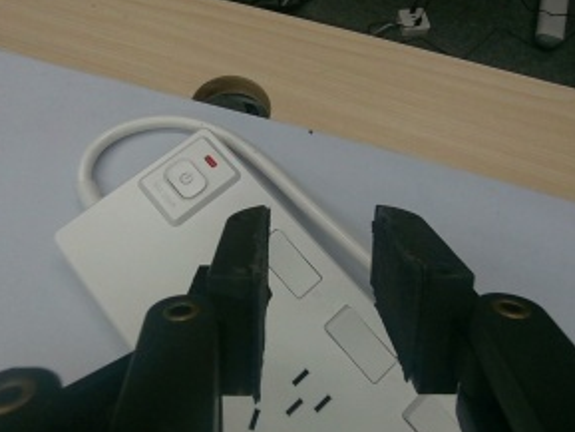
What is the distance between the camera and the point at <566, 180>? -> That's 261 mm.
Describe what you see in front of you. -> A white power strip with a power button and sockets lies on a pale surface, with its white cord curving around one end. My dark gripper fingers reach in over it from below. Behind it are a light wood surface with a round hole and a dark floor with a few white items on it.
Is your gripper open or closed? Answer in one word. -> Open
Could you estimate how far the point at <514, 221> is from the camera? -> Estimated at 223 mm.
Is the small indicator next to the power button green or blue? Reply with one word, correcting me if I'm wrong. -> Red
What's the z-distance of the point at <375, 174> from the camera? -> Roughly 228 mm.
